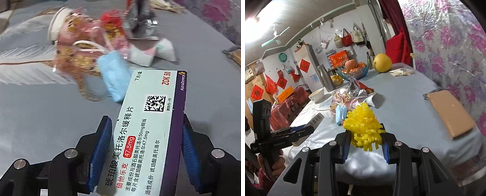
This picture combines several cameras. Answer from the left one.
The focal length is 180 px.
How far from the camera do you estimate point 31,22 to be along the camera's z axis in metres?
0.318

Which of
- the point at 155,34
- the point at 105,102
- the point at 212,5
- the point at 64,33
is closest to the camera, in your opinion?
the point at 105,102

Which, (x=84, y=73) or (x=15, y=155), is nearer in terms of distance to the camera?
(x=15, y=155)

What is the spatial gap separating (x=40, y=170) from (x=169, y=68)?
25.8cm

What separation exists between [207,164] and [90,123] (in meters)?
0.149

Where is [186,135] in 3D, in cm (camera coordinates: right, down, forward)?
(3.7, 2.2, 9.6)

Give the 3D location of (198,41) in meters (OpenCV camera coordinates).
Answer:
(0.185, -0.132, 0.377)

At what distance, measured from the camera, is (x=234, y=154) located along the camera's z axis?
18.8 cm

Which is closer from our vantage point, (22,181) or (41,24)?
(22,181)

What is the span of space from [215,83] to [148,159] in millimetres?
241

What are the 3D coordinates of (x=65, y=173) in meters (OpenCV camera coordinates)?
(-0.024, 0.033, 0.070)

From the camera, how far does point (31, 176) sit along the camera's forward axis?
7.4 cm

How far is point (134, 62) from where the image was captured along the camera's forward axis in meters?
0.283

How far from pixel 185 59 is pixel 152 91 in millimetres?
226

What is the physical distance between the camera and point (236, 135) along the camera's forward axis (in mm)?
208

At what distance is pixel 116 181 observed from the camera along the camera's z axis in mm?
95

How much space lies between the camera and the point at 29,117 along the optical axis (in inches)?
7.60

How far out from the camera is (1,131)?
6.78 inches

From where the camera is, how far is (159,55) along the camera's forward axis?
29.3 cm

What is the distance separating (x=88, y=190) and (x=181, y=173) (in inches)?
5.20

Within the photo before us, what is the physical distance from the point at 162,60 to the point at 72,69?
0.156 m

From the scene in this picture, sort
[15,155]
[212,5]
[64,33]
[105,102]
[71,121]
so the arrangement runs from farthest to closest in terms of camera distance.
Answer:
[212,5]
[64,33]
[105,102]
[71,121]
[15,155]

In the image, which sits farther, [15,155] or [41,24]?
[41,24]
